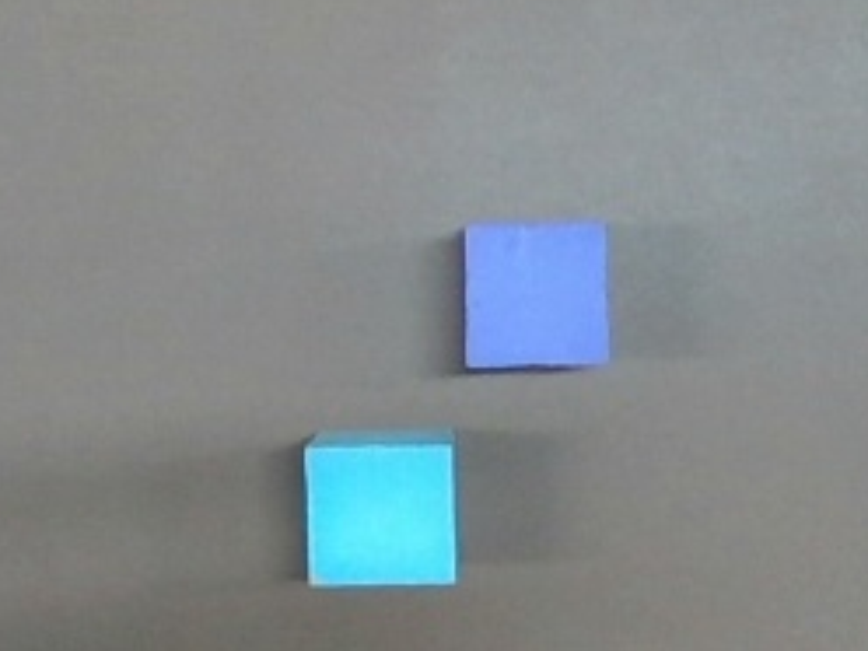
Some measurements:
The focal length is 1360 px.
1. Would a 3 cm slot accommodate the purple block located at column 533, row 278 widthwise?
No
